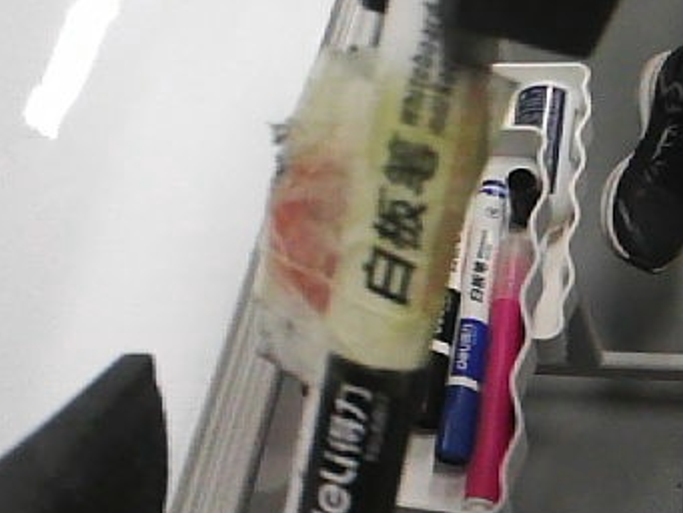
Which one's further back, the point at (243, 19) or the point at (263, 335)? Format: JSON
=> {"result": "point at (243, 19)"}
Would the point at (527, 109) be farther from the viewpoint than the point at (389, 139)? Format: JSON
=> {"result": true}
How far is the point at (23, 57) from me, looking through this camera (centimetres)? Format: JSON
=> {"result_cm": 28.3}
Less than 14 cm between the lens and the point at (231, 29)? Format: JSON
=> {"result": false}
